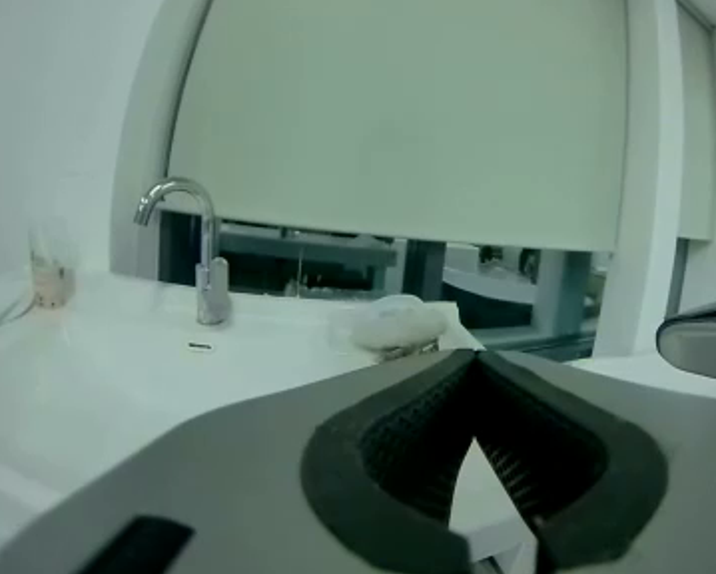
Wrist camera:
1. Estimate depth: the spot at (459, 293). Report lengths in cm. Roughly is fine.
Close to 149 centimeters.
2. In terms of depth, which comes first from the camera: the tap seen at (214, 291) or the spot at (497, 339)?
The tap seen at (214, 291), it seems.
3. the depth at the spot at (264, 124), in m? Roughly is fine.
0.71 meters or so.
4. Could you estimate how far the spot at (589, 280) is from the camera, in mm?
It's roughly 1230 millimeters from the lens.
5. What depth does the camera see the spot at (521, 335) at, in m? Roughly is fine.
Somewhere near 1.38 meters.
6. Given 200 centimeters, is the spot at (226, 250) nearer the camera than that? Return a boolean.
true
